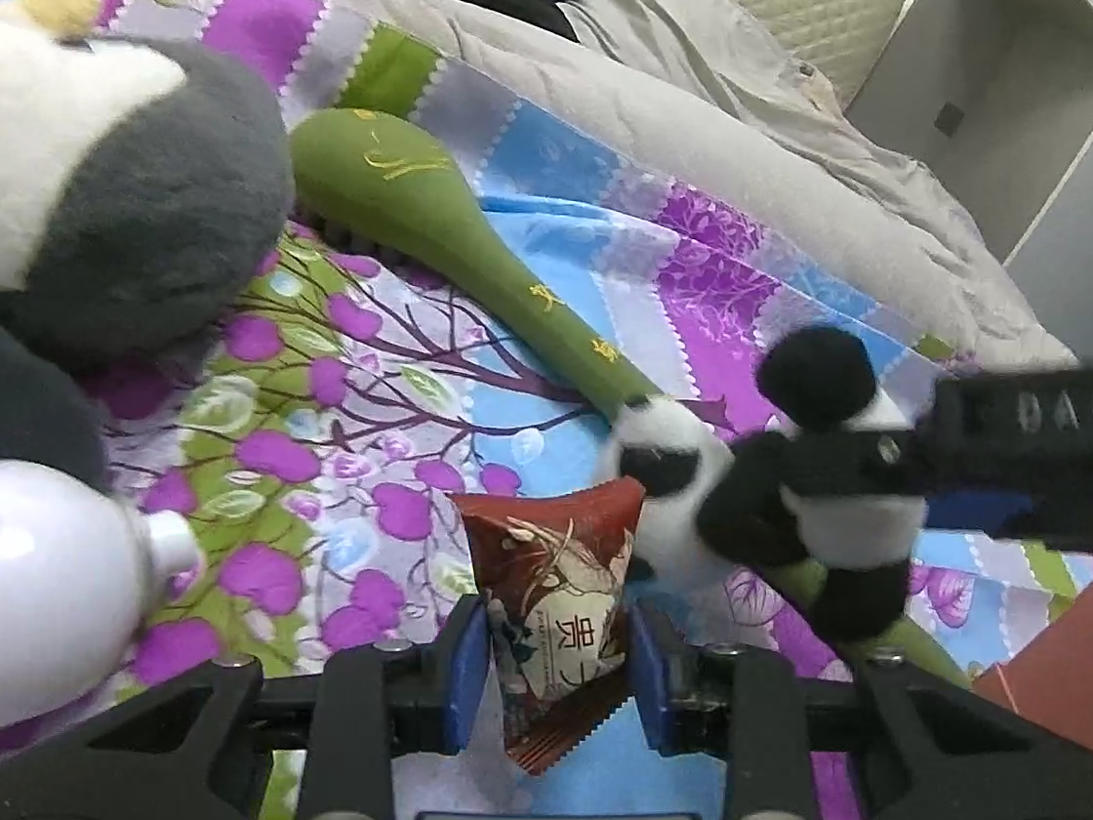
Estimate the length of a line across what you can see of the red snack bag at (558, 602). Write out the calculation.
Physical span ≈ 5.2 cm
Endpoints: (548, 499), (573, 745)
Span in the image = √((573 - 548)² + (745 - 499)²) = 247 px
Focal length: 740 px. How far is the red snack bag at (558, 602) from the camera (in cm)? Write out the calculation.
Distance from the camera = focal length · physical span / span in the image = 740 · 5.2 / 247 = 15.6 cm
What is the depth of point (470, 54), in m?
0.426
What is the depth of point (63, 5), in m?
0.157
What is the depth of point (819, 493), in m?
0.167
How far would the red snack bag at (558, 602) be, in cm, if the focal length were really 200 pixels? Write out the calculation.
Distance from the camera = focal length · physical span / span in the image = 200 · 5.2 / 247 = 4.2 cm
